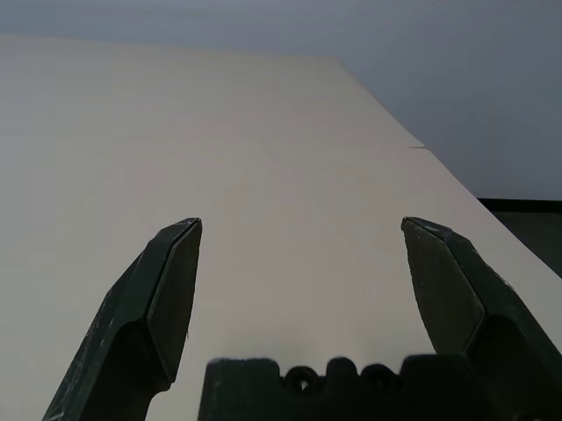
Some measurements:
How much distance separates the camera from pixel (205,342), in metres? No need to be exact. 0.20 metres
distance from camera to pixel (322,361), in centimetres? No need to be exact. 20 centimetres
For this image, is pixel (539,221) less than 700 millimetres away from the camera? No
